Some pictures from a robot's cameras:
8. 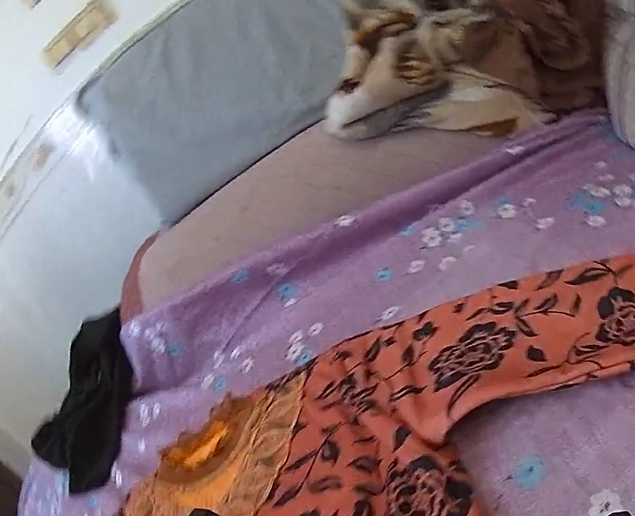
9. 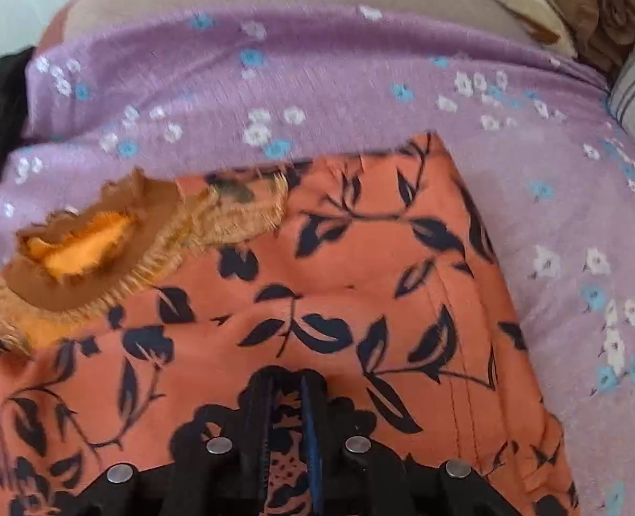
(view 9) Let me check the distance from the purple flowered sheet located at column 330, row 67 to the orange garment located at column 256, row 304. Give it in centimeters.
26.0cm
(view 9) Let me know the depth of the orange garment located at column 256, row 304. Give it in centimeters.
13.8cm
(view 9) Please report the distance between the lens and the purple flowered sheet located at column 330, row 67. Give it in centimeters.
28.4cm
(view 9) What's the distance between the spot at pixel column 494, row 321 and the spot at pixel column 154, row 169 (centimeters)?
25.0cm
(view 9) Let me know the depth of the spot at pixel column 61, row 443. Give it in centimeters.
9.7cm
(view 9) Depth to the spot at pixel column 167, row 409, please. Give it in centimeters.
11.1cm
